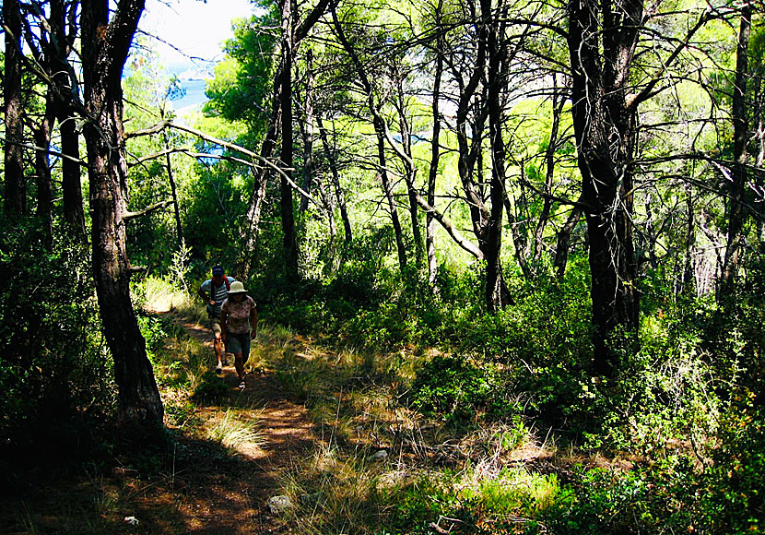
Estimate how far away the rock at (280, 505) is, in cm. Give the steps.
Endpoints: (267, 504), (293, 504)
Real span ≈ 24.7 cm
Span in the image = 293 - 267 = 26 px
Focal length ≈ 530 px
Depth = focal length * real span / span in the image = 530 * 24.7 / 26 = 503.5 cm
